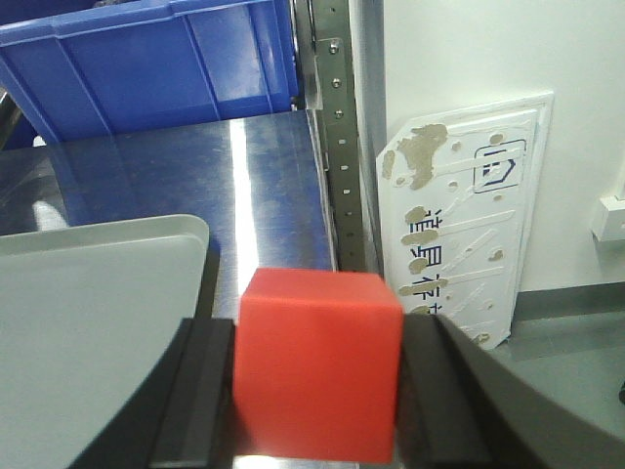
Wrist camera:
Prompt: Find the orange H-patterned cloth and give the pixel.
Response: I don't see the orange H-patterned cloth anywhere in the frame.

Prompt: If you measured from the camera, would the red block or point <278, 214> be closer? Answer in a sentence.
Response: In the depth comparison of the red block and point <278, 214>, the closer one is the red block.

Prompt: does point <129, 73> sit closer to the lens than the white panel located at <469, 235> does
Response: Yep.

